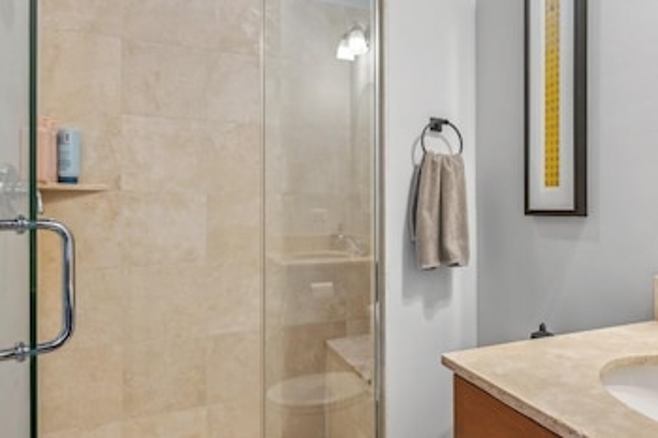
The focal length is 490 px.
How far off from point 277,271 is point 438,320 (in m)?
0.67

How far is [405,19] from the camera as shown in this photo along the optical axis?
1.71 meters

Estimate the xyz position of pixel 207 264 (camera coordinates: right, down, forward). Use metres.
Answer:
(-0.50, 0.20, 2.34)

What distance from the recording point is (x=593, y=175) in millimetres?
1238

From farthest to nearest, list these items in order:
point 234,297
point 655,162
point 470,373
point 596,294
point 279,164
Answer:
1. point 234,297
2. point 279,164
3. point 596,294
4. point 655,162
5. point 470,373

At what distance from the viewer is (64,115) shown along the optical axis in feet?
7.24

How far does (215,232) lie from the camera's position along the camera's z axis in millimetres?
2351

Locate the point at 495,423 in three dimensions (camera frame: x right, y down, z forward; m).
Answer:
(0.26, 0.31, 0.71)

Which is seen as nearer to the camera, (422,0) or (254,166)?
(422,0)

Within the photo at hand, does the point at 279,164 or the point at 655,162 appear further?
the point at 279,164

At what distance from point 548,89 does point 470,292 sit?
81 cm

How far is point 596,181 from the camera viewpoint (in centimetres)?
122

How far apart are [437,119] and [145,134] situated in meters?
1.25

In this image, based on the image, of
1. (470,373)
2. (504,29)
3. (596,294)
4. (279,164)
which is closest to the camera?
(470,373)

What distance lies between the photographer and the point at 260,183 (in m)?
2.39

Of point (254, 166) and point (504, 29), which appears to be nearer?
point (504, 29)

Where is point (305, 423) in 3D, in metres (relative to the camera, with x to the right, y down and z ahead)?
(-0.07, 0.82, 2.04)

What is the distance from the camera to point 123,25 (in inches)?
88.4

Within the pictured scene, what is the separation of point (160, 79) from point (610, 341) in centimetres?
205

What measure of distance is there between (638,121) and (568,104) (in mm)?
241

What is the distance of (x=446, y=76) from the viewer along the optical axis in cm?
176

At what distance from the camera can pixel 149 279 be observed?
2.29m

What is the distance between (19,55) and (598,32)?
1377 millimetres
